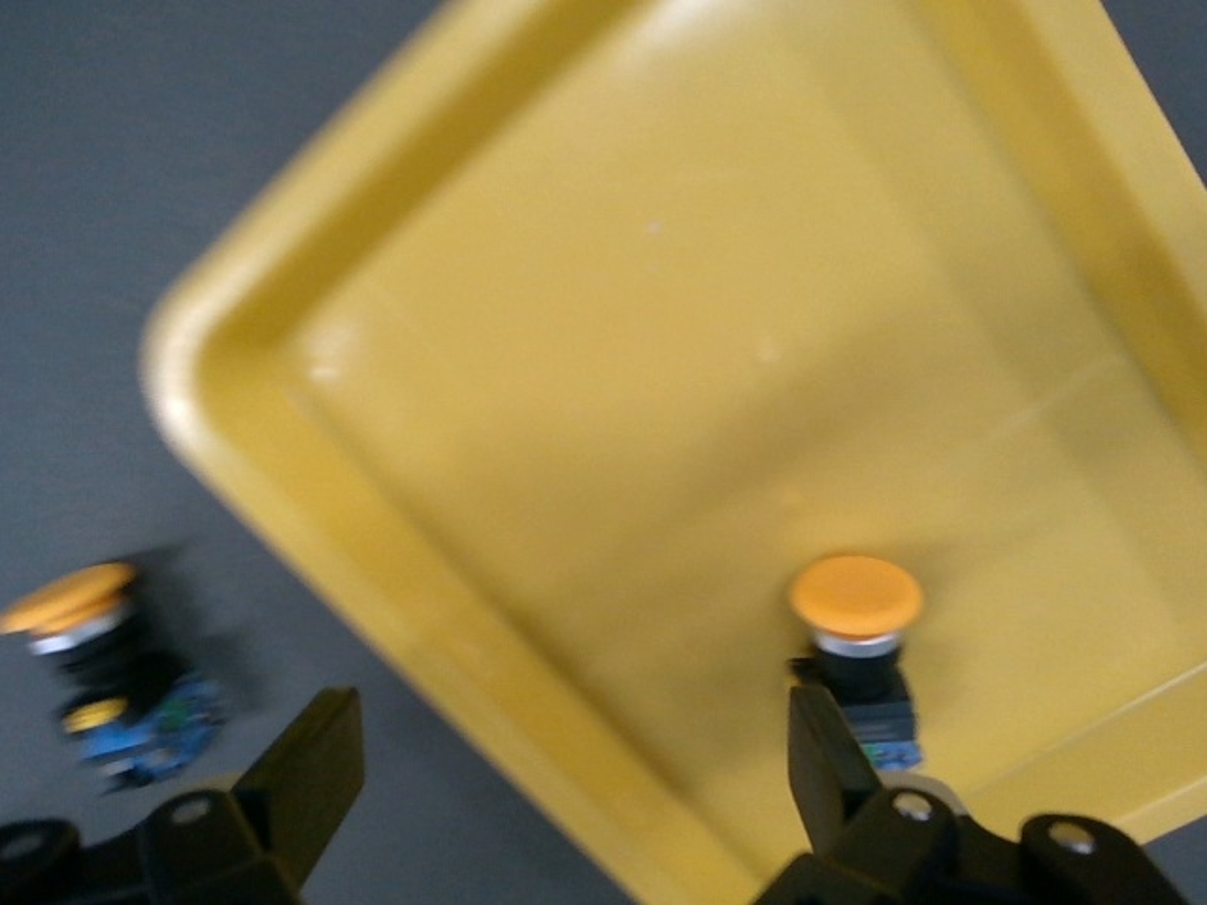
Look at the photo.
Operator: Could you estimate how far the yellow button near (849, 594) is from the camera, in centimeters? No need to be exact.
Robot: 23 cm.
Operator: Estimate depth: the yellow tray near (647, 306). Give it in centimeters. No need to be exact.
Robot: 23 cm.
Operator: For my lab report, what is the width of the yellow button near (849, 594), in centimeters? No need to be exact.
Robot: 4 cm.
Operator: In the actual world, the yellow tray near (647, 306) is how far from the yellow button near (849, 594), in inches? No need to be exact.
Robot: 4 in.
